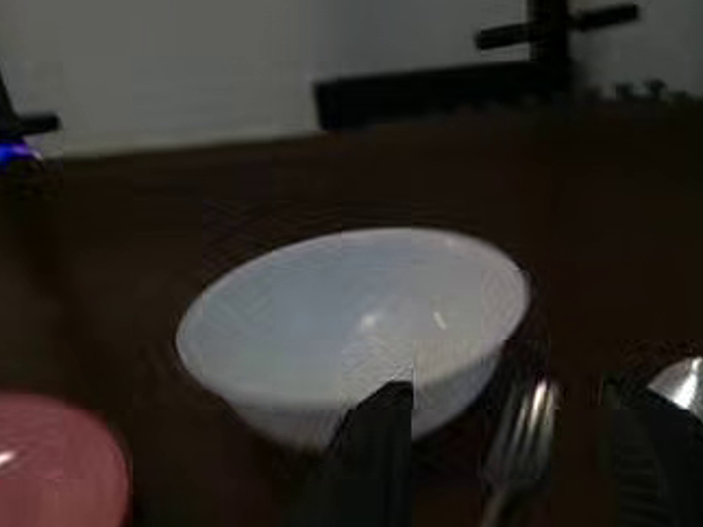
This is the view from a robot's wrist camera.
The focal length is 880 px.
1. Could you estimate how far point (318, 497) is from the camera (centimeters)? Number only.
8.0
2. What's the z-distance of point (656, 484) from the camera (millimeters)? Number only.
83
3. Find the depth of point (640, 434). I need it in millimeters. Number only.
90
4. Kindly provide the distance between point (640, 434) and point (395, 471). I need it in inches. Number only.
1.1
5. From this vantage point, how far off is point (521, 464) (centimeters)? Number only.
30.5
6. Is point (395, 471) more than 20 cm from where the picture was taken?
no
